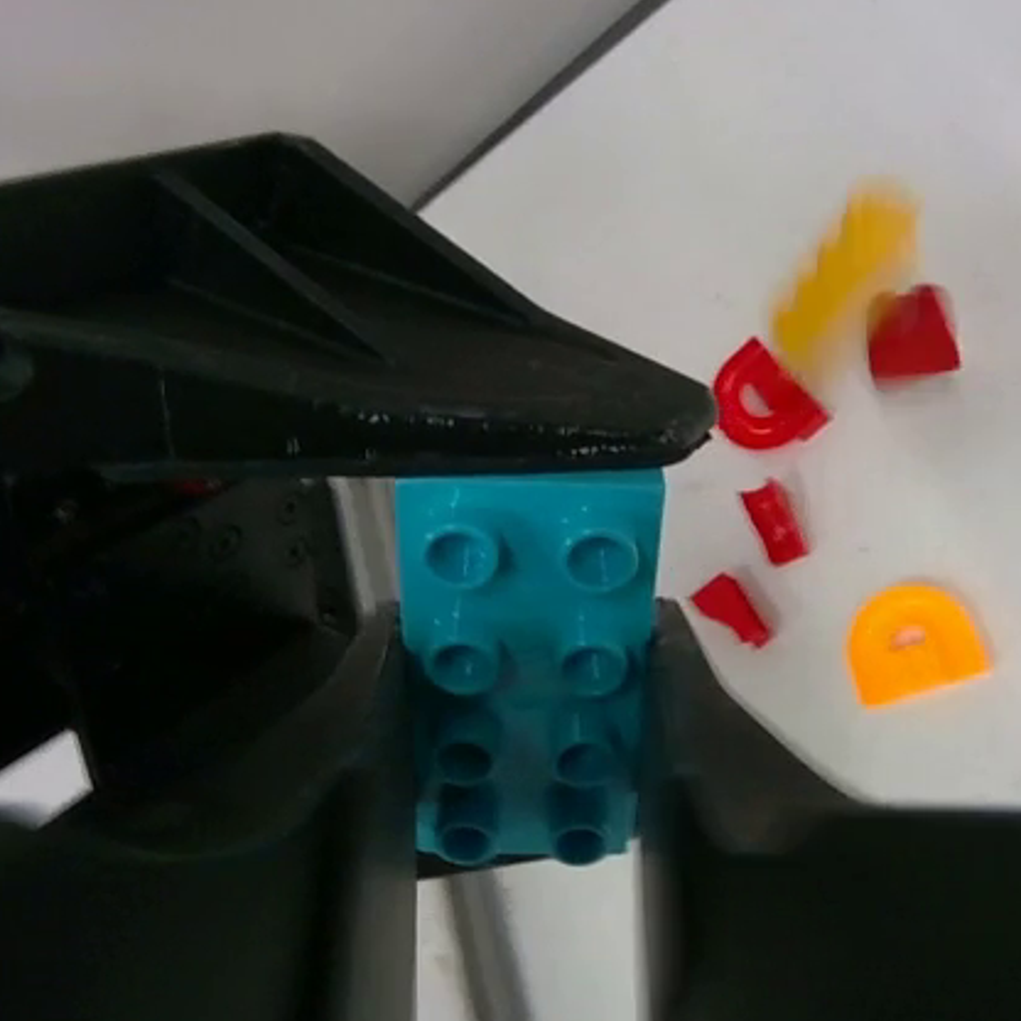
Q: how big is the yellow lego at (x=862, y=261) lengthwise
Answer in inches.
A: 3.6
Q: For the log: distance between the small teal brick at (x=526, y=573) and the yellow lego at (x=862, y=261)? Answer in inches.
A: 13.9
